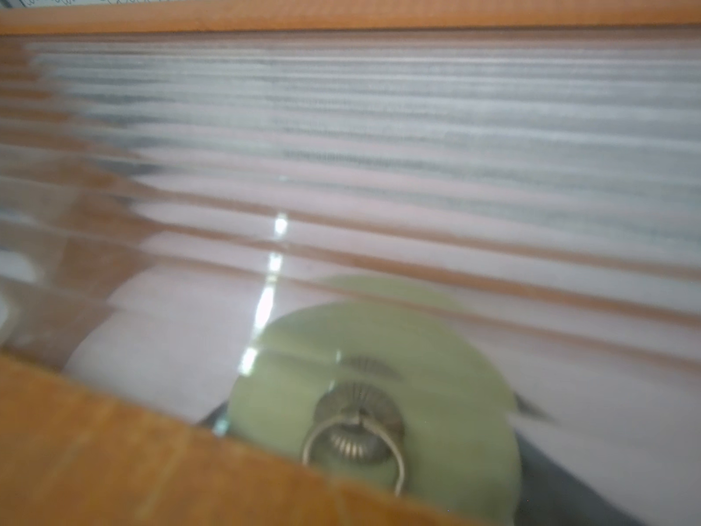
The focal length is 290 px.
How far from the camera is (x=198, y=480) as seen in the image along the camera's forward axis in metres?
0.07

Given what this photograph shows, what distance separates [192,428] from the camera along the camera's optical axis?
0.07m

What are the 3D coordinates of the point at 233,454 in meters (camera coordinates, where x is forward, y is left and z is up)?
(0.073, 0.028, -0.043)

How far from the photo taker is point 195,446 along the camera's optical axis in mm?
76

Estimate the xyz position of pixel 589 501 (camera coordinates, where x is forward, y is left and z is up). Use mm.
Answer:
(57, -48, -44)

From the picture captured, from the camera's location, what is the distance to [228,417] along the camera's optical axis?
8.1 centimetres

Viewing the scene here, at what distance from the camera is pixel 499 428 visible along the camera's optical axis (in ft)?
0.23

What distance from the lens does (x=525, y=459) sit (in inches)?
2.81

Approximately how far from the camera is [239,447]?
74mm

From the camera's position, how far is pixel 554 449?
0.482 feet

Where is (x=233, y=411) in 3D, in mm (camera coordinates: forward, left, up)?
(81, 31, -37)

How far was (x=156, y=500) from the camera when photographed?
68 millimetres
